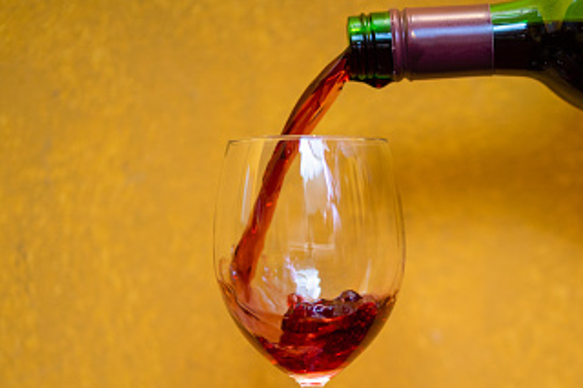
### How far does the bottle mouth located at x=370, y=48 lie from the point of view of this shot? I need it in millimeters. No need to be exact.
639

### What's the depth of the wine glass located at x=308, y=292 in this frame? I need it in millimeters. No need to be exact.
609

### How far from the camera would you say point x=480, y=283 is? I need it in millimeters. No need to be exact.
764

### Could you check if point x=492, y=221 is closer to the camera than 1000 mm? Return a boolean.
True

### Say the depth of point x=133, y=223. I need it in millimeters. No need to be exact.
762

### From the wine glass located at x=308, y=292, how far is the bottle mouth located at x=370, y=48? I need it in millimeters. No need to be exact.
109

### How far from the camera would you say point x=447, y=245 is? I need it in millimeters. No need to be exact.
763

